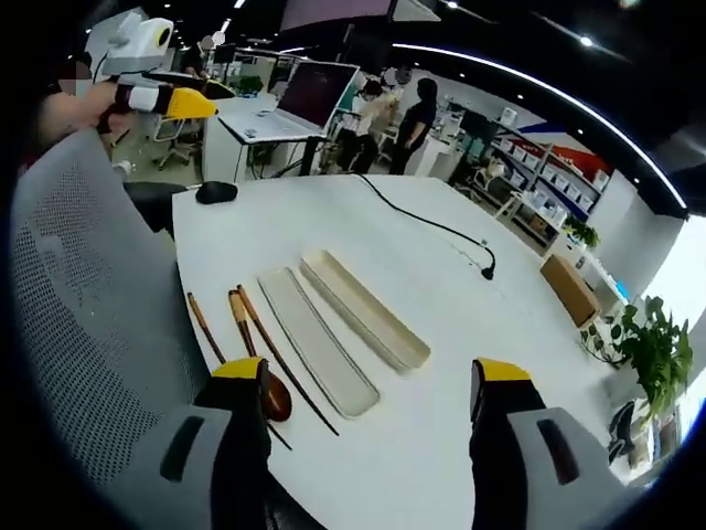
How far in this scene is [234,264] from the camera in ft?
1.08

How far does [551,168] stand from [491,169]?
1789mm

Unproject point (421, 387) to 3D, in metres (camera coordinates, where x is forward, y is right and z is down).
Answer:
(0.275, 0.078, 0.174)

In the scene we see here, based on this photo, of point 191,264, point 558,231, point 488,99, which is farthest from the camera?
point 488,99

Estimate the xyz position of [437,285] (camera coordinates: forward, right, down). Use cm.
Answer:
(46.0, 14.9, 5.5)

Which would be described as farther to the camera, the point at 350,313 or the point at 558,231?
the point at 558,231

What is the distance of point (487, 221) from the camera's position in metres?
0.94

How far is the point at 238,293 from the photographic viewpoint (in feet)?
0.96

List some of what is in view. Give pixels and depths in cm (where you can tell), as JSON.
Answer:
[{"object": "black cable", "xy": [431, 223]}, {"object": "white table", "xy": [462, 331], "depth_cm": 37.9}, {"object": "black mouse", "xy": [217, 192], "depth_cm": 42.4}, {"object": "plant", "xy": [651, 352]}, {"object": "deeper tray", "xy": [364, 310], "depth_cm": 34.4}, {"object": "cardboard box", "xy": [571, 288]}]

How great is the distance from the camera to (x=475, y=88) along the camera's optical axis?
471.6cm

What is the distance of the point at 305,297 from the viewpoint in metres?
0.33

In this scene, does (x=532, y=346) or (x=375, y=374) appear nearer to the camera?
(x=375, y=374)

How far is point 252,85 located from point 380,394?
3.38 meters

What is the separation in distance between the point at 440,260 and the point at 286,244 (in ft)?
1.15

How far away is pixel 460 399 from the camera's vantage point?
272 millimetres

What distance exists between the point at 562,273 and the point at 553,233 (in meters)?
4.65

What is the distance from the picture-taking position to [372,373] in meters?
0.27

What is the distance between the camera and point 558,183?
3714 mm
